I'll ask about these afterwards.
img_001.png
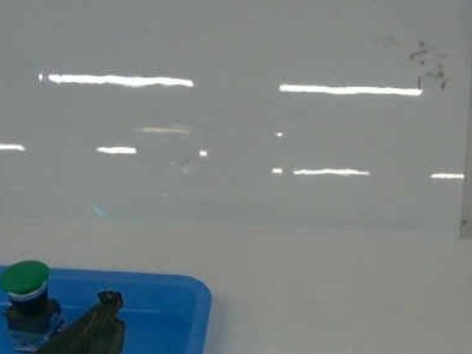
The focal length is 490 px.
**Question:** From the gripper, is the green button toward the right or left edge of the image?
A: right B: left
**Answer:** B

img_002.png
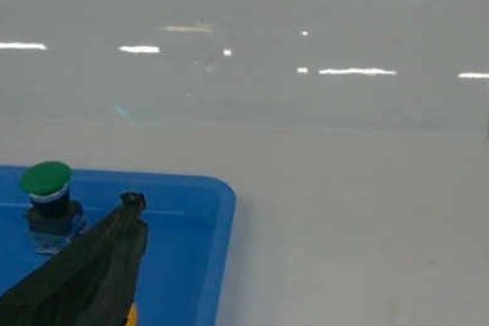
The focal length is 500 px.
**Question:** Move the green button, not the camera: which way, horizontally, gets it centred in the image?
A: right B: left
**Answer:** A

